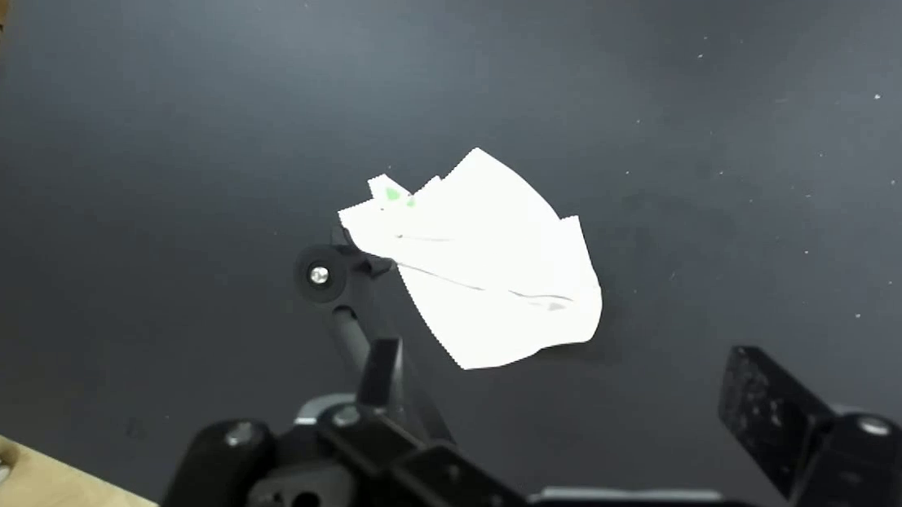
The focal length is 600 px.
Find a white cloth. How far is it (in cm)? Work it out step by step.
Position in the image: (491, 257)
Edges: (418, 311), (546, 203)
Size in pixels = sqrt((546 - 418)^2 + (311 - 203)^2) = 167 px
Physical size ≈ 13.1 cm
Distance from the camera = focal length * physical size / size in pixels = 600 * 13.1 / 167 = 47.1 cm
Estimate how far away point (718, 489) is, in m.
0.45
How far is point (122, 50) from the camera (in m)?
0.51
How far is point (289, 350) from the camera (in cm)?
49.7
